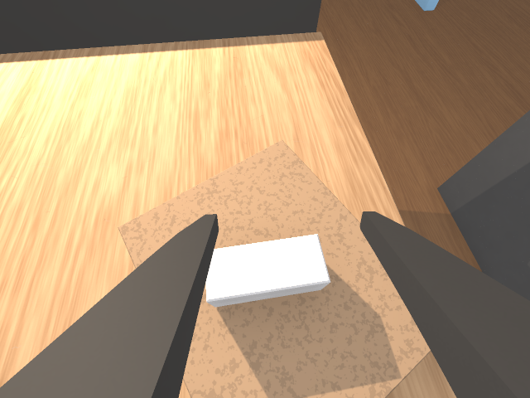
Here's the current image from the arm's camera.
Q: Is the tool tip left of the spot at (x=17, y=135)?
A: no
Q: In image space from the wrist cam, does the gripper go up or down toward the box at (x=296, y=330)?
A: down
Q: Should the arm shift up or down, in the image from its camera, to be aimed at the block at (x=266, y=270)?
A: down
Q: Tell me how far the end effector's fingertips are from the spot at (x=3, y=366).
A: about 24.0 cm
Q: how much further forward from the jaw tips to the block at (x=266, y=270)
A: about 3.0 cm
Q: Say how the jaws should travel, in their own frame, to arrive at the spot at (x=94, y=264).
A: left: 15.5 cm, down: 9.6 cm and forward: 8.4 cm
